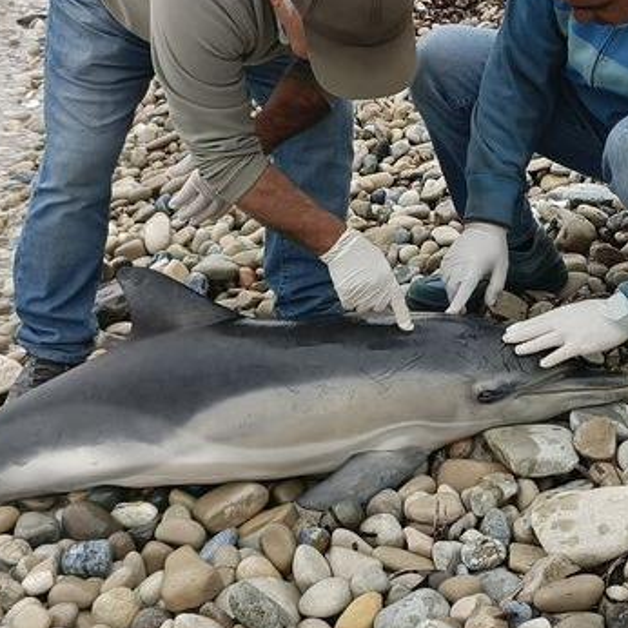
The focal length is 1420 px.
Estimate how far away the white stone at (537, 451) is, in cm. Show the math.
Opposite edges: (485, 444), (571, 434)
Actual span ≈ 23.3 cm
Span in the image = √((571 - 485)² + (444 - 434)²) = 87 px
Distance from the camera = focal length · actual span / span in the image = 1420 · 23.3 / 87 = 380.3 cm
